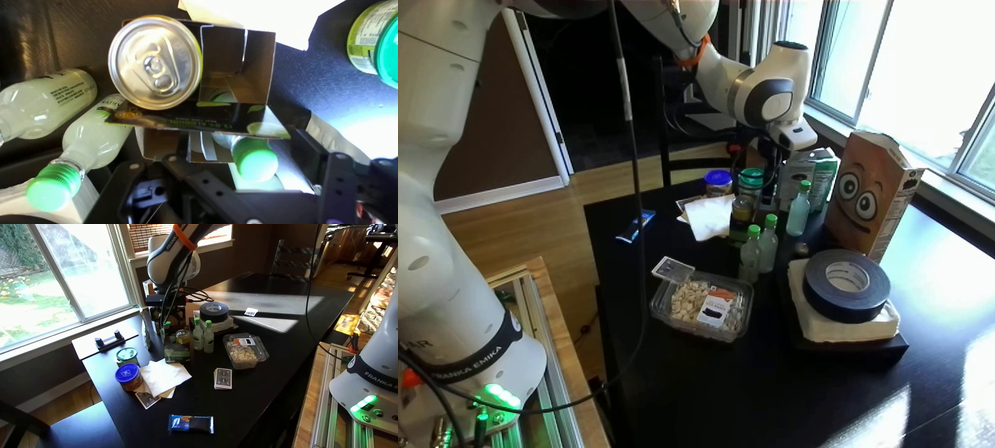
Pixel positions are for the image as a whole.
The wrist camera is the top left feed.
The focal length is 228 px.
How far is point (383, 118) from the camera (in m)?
0.327
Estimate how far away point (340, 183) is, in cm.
9.1
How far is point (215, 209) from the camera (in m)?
0.079
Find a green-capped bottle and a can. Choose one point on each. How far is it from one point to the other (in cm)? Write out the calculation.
Green-capped bottle: pixel (254, 160), depth ≈ 13.9 cm
Can: pixel (156, 62), depth ≈ 13.9 cm
Offset in the image plane ≈ 8.5 cm
Depth offset = 13.9 - 13.9 = 0.0 cm
Straight-line distance = √(offset in the image plane² + depth offset²) = √(8.5² + 0.0²) = 8.5 cm
